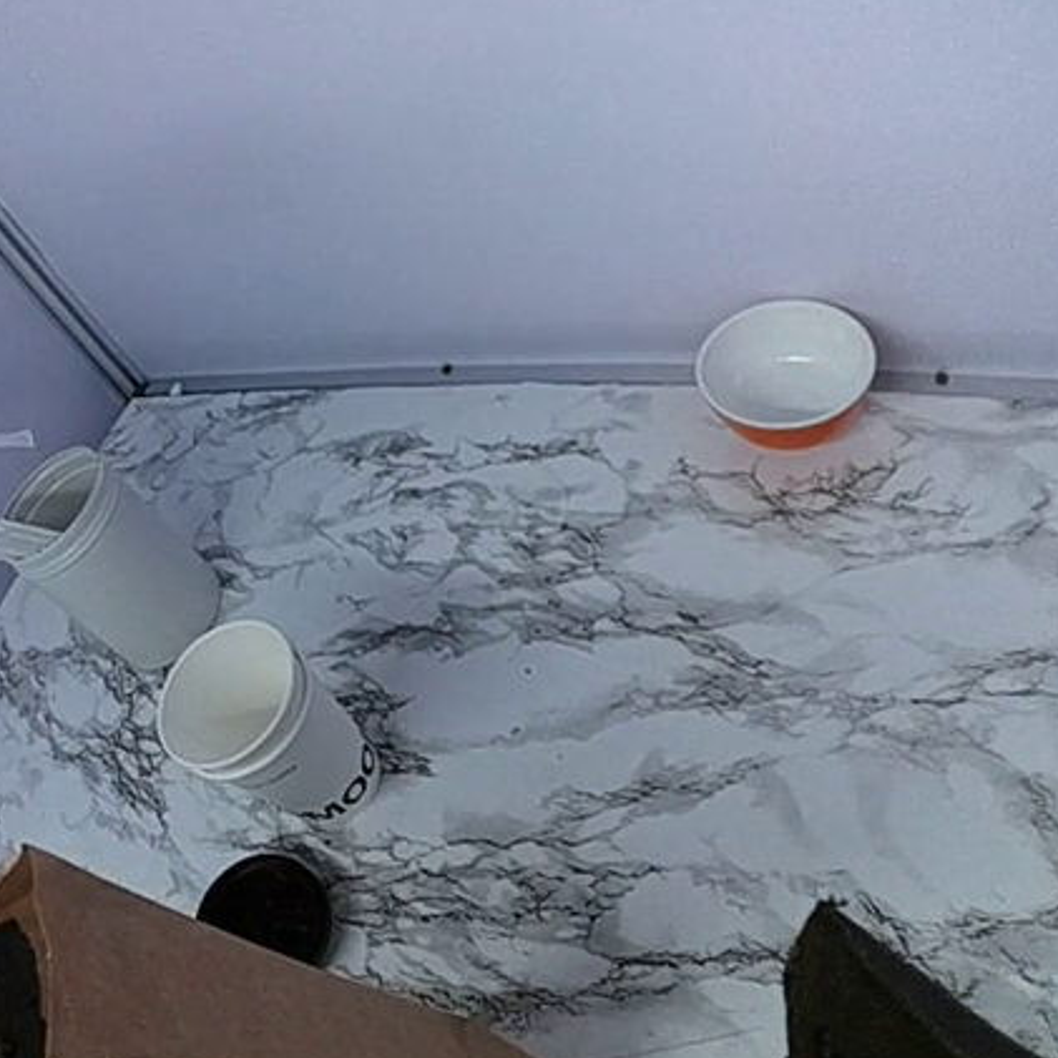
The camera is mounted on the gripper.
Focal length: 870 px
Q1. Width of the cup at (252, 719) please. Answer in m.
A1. Somewhere near 0.077 meters.

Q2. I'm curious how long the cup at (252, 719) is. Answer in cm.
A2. Maybe 13.1 centimeters.

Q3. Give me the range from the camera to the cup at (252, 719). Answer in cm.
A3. The cup at (252, 719) sits about 45.4 centimeters away.

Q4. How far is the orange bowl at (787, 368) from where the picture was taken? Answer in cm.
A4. I'd estimate 53.6 centimeters.

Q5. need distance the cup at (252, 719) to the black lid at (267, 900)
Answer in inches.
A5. Around 4.9 inches, point to point.

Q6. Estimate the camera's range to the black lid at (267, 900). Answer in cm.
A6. Around 48.7 centimeters.

